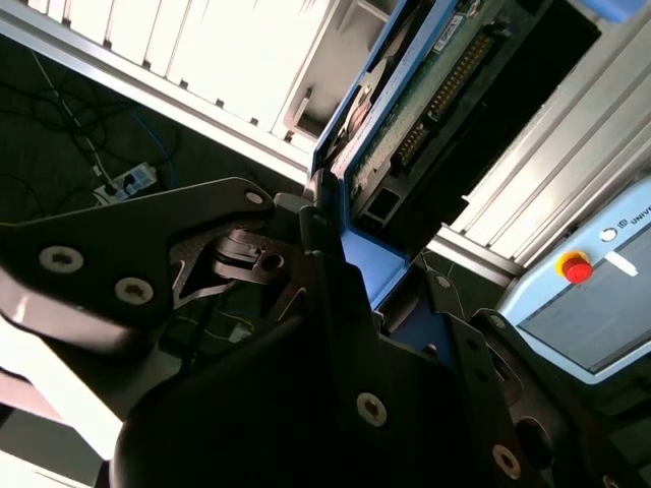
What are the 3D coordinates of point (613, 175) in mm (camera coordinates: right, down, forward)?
(329, -76, 451)

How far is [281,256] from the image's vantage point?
112 millimetres

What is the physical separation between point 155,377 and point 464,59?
10.5 centimetres

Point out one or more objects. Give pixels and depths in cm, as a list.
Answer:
- disk (407, 112): 12.7 cm

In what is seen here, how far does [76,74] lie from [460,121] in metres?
1.439

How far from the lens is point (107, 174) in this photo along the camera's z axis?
4.518ft

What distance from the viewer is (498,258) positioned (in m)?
0.514

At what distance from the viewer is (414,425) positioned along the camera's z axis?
7.4 centimetres

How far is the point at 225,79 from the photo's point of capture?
0.411 meters

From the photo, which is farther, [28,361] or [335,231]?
[335,231]

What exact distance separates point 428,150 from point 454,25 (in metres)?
0.038

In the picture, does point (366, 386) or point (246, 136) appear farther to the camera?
point (246, 136)

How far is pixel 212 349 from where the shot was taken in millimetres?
1779

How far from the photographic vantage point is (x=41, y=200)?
142.9 cm

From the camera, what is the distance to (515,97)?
10.5 cm

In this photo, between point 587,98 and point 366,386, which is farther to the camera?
point 587,98

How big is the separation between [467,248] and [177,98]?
382mm

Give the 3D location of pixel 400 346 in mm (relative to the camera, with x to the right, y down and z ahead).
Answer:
(18, 24, 93)
